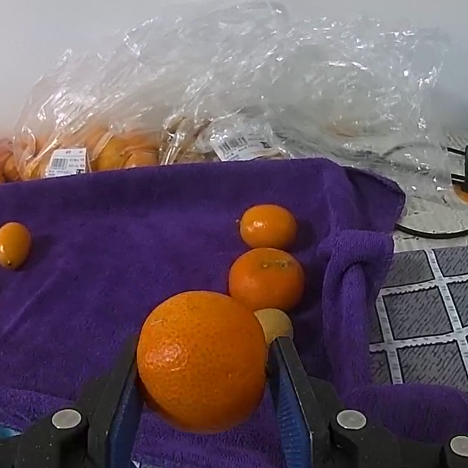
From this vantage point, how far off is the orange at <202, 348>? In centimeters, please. 9.4 cm
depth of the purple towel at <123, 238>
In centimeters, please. 28.8 cm
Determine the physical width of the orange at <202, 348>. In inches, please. 1.3 in
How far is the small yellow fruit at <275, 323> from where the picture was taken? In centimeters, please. 17.8 cm
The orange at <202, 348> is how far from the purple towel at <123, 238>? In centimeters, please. 20.6 cm
